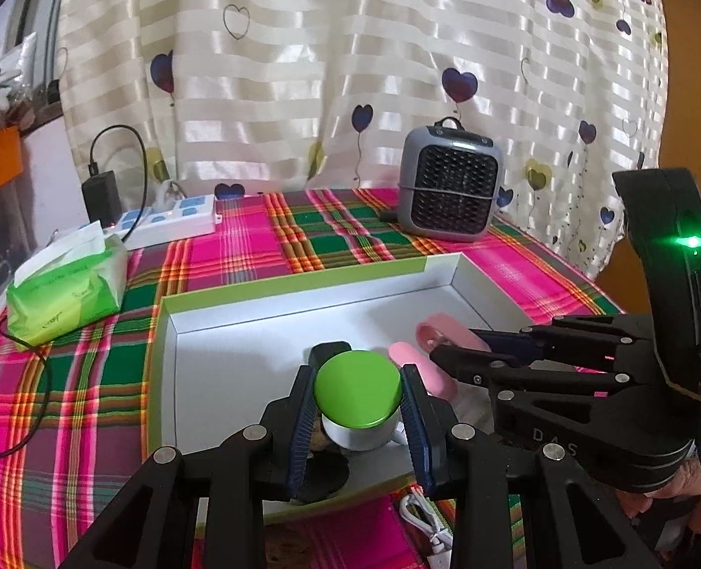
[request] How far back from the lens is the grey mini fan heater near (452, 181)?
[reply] 31.3cm
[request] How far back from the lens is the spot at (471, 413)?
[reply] 14.1cm
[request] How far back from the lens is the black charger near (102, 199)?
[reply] 26.9cm
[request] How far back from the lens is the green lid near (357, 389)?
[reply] 10.7cm
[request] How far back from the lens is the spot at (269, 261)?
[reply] 29.1cm
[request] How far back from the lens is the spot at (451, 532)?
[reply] 10.2cm
